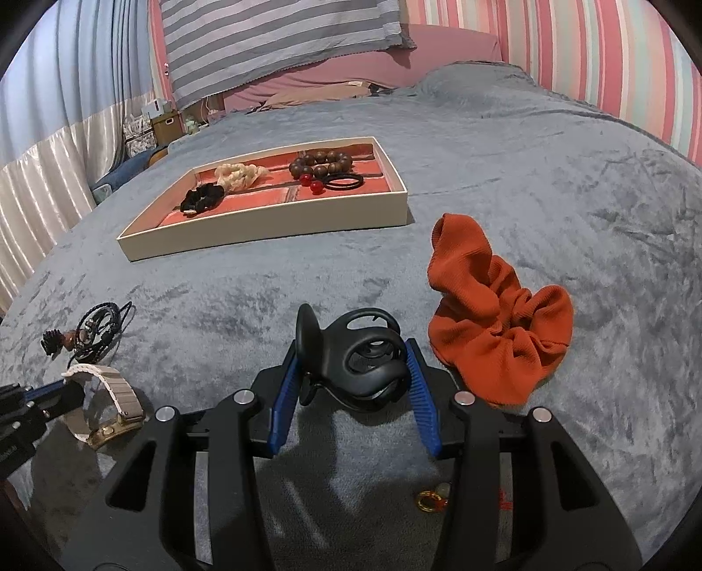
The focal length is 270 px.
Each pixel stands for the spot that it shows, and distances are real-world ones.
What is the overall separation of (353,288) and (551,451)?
0.509 feet

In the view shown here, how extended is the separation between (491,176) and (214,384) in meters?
0.369

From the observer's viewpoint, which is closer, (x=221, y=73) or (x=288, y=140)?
(x=288, y=140)

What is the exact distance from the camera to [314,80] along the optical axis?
1419 millimetres

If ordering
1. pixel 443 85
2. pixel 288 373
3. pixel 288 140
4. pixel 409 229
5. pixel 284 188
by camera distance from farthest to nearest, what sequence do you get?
pixel 443 85, pixel 288 140, pixel 284 188, pixel 409 229, pixel 288 373

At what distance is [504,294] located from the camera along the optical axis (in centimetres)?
13.2

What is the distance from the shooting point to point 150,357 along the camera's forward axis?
14.8 cm

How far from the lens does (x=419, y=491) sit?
9.1 cm

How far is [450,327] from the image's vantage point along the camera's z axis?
126 millimetres

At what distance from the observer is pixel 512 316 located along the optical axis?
122 mm

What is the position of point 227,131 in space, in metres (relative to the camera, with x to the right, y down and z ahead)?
(-0.496, -0.585, 0.881)

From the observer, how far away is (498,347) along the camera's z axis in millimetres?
109

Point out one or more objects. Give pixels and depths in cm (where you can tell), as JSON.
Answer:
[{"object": "small gold ring", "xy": [431, 500]}, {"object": "orange scrunchie", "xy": [492, 316], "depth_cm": 11.4}]

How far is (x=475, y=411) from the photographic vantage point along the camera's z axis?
0.225 feet

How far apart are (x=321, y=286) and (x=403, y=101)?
120.2cm

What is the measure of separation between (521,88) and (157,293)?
60.14 inches

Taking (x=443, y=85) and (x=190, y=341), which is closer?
(x=190, y=341)

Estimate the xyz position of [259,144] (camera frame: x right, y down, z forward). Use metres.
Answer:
(-0.232, -0.340, 0.595)
